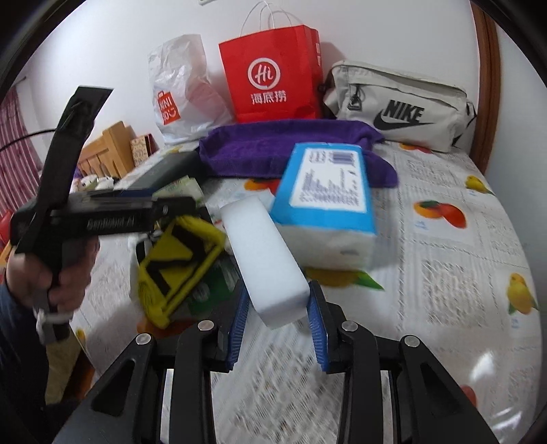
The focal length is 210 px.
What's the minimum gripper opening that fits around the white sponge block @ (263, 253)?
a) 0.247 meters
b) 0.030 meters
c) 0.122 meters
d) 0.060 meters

b

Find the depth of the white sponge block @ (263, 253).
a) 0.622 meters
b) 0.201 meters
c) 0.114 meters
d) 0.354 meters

c

